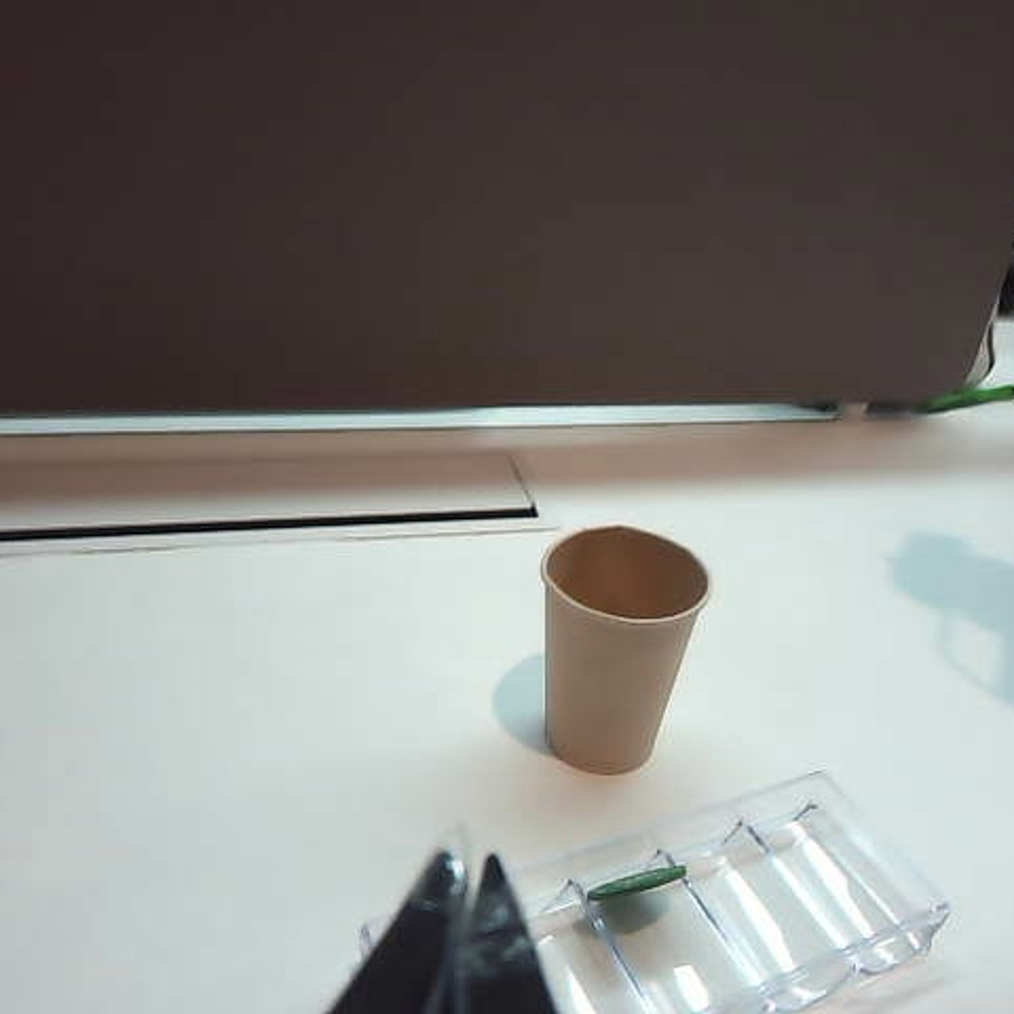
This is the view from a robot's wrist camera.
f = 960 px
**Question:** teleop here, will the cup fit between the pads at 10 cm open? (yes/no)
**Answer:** Yes

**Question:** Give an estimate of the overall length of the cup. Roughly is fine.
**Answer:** It's 11 cm long.

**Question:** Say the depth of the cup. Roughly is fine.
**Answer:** I'd estimate 38 cm.

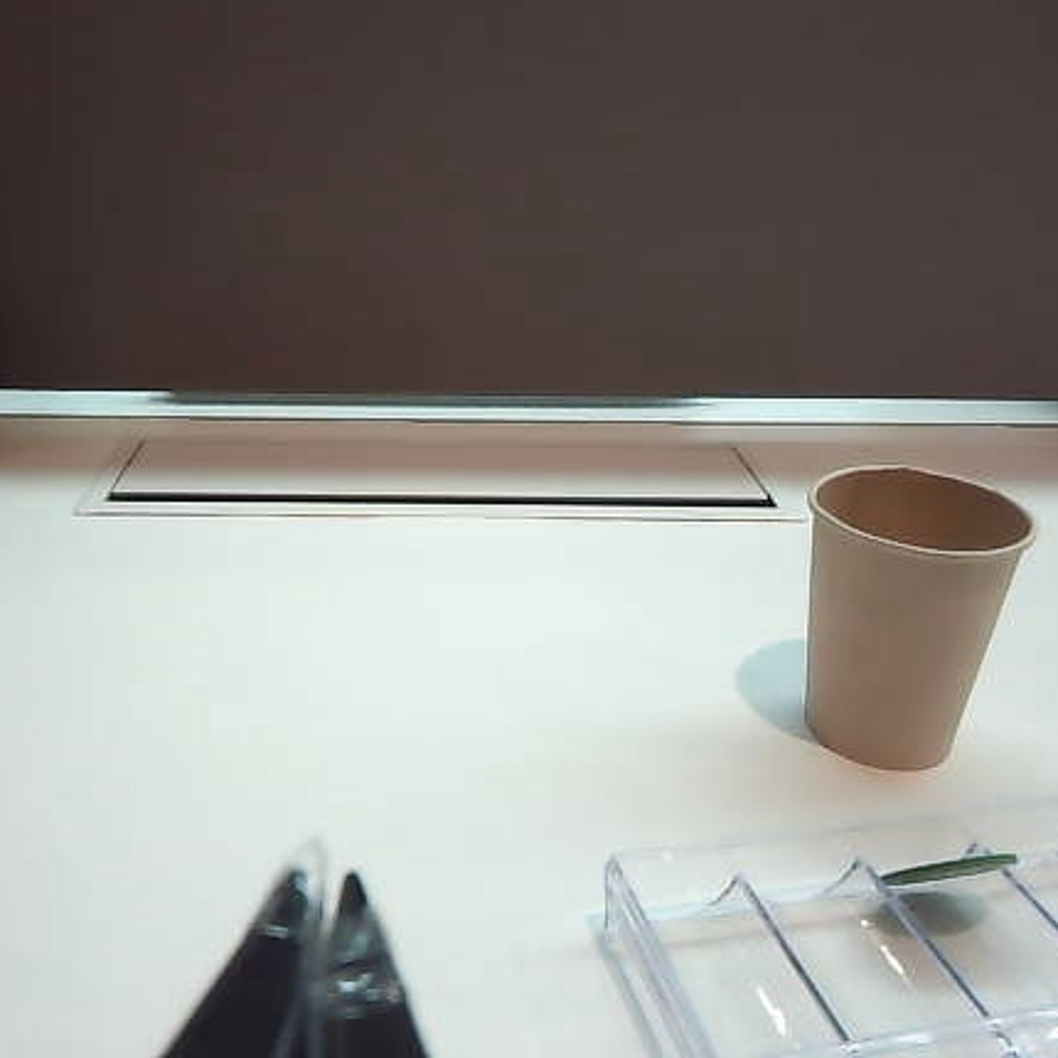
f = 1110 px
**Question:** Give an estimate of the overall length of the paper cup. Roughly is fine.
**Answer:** It's 11 cm long.

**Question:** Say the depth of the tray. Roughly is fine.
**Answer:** I'd estimate 33 cm.

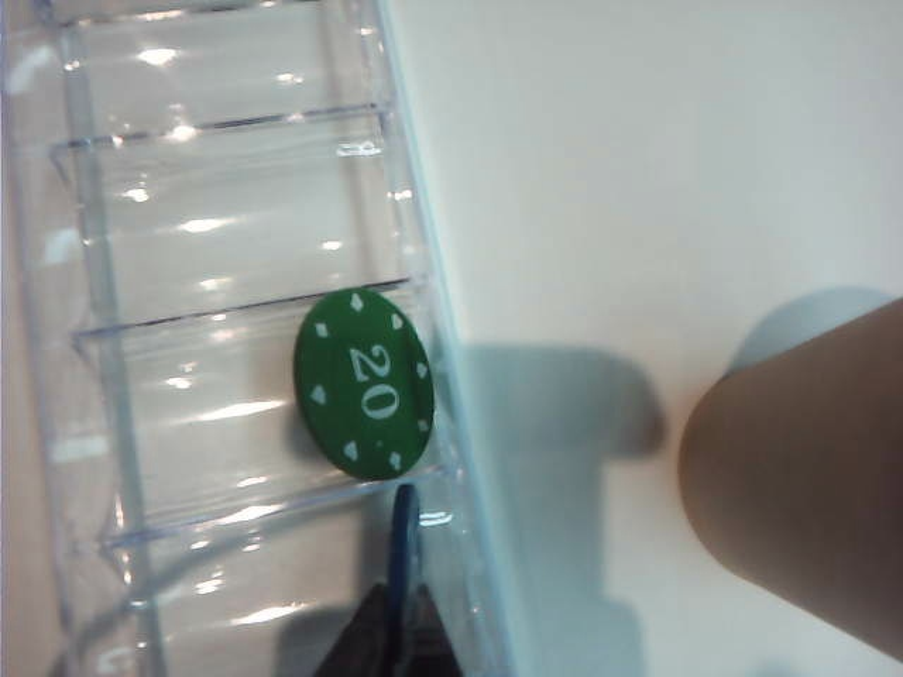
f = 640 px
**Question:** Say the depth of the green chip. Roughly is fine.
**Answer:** I'd estimate 13 cm.

